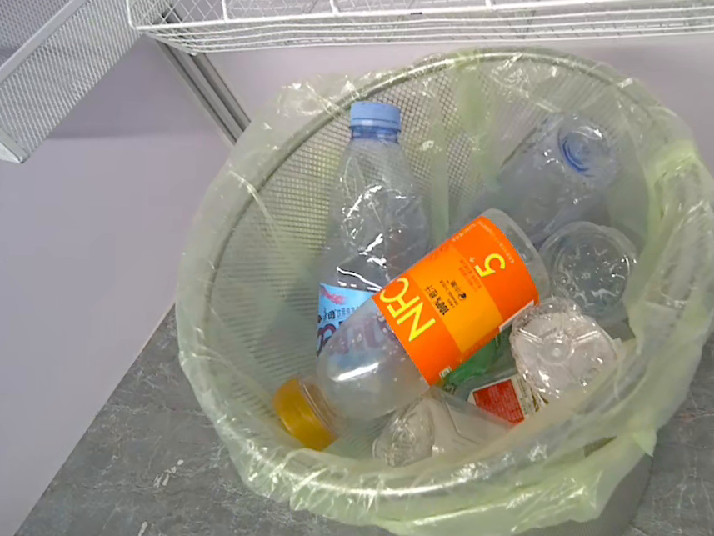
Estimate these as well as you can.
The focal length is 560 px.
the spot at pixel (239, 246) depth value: 356 mm
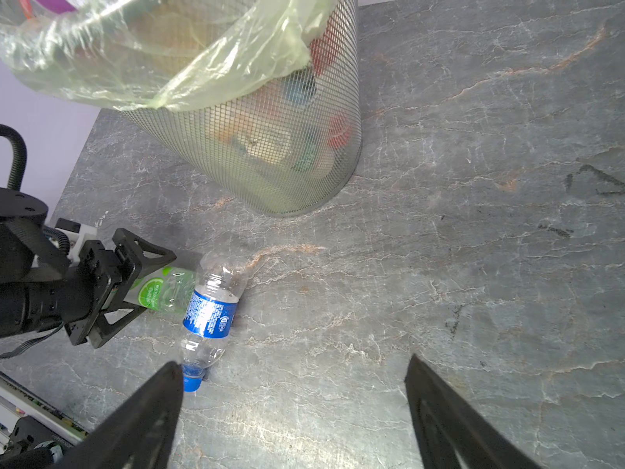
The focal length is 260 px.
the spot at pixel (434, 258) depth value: 312 mm
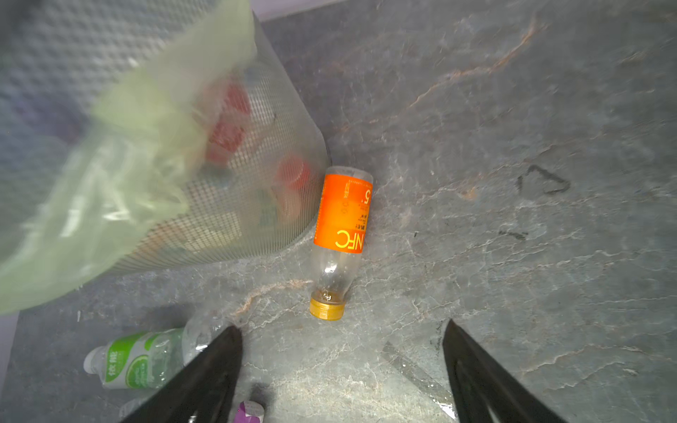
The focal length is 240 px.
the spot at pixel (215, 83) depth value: 100 mm
